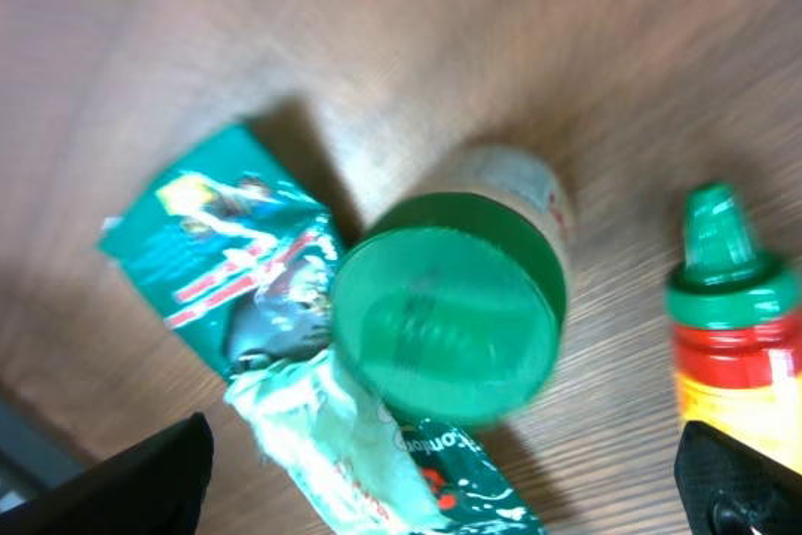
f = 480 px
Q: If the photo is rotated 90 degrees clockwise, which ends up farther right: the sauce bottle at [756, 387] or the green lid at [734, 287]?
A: the green lid
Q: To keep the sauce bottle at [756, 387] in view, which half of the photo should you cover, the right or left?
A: left
